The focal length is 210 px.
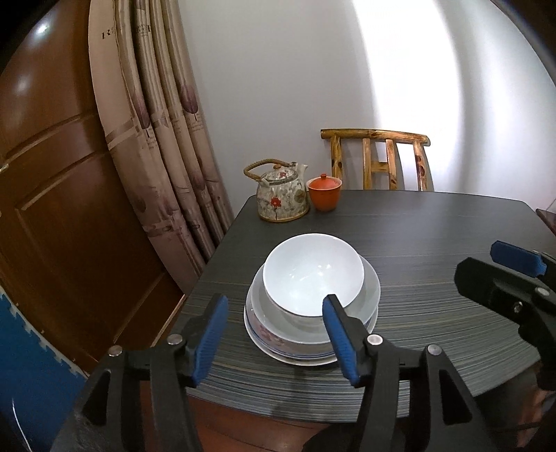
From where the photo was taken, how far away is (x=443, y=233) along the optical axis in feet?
1.209

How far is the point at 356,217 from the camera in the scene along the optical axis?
1.566ft

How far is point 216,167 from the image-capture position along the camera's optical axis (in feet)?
2.992

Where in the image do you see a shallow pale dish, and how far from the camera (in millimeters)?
(368, 289), 215 millimeters

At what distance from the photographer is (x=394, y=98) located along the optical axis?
0.532 meters

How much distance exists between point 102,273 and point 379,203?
938 millimetres

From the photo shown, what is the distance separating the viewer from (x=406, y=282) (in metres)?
0.299

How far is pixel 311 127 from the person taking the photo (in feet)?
2.286

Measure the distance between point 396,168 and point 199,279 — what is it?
766mm

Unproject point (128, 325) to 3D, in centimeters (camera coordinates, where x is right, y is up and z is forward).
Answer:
(-60.9, -35.7, 68.2)

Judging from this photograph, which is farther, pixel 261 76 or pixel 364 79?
pixel 261 76

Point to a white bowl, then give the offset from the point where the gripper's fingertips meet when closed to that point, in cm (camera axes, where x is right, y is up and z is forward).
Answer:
(313, 278), offset (4.2, -0.7, 9.4)

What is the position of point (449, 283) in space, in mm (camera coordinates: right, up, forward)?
(300, -75, 268)

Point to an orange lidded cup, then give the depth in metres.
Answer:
(325, 193), 0.474 metres

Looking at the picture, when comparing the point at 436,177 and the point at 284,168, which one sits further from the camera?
the point at 436,177

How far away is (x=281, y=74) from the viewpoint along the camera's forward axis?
0.598 m

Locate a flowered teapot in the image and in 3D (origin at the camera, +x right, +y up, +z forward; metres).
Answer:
[283,195], at (0.022, 0.101, 0.476)

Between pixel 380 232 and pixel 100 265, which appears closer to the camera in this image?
pixel 380 232

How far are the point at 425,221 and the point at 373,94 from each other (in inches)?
18.94

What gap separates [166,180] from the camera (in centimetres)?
67.5

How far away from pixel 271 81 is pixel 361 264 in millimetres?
737

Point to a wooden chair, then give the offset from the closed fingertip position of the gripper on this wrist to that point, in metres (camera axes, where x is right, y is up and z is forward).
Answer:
(392,165), offset (0.412, 0.295, 0.496)
